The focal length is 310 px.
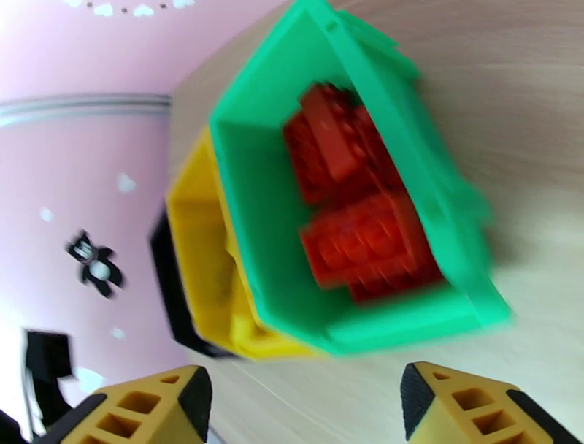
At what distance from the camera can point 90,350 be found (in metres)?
0.478

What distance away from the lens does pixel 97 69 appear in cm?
32.9

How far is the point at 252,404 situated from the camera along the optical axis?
0.374 metres

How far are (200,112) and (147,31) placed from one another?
15.3 centimetres

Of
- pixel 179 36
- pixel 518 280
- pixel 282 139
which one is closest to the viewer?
pixel 518 280

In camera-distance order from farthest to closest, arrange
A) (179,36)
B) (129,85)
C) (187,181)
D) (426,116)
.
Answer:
(129,85) > (179,36) > (187,181) > (426,116)

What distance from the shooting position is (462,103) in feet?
0.469

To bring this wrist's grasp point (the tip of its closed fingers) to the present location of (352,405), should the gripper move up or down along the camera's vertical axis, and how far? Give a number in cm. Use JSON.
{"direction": "down", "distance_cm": 10.3}

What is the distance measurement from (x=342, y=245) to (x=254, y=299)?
5.8 cm

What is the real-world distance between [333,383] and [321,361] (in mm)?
23

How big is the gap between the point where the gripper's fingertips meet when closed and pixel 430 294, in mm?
80

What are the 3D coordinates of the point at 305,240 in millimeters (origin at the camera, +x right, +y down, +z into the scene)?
(2, 6, 173)

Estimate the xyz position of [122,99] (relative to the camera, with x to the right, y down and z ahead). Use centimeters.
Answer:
(-33.8, -24.4, 46.1)

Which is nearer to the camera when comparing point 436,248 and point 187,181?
point 436,248

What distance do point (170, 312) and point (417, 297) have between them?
1.031 feet

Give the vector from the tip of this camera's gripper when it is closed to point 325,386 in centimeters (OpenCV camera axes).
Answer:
(1.9, 9.5, 16.5)

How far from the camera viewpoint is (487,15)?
115 mm

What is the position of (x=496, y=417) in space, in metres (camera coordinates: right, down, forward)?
(0.050, 0.048, 0.053)

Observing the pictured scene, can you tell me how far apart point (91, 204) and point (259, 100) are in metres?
0.471

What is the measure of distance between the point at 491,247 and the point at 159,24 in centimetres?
37.7

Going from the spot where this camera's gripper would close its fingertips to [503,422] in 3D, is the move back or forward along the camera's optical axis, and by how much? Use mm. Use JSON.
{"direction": "back", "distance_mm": 40}

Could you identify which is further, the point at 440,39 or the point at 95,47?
the point at 95,47

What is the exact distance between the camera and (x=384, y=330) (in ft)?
0.490

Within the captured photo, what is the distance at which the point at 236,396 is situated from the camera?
1.343ft

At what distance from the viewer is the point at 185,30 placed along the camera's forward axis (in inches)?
11.22

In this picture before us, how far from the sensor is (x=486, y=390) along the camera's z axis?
0.206 ft

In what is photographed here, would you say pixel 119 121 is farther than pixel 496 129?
Yes
